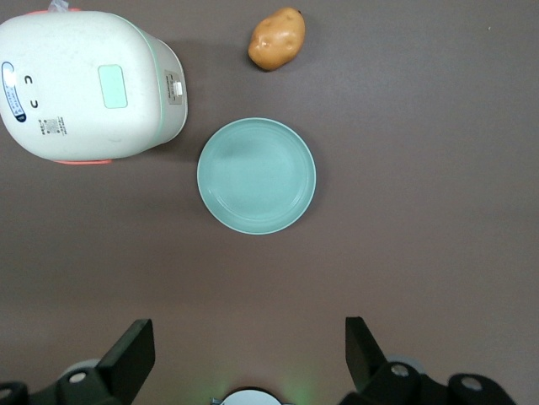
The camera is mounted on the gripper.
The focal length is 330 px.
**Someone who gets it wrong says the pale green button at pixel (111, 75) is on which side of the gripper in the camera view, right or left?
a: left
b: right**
b

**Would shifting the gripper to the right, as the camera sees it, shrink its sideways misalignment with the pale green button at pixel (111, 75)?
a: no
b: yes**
a

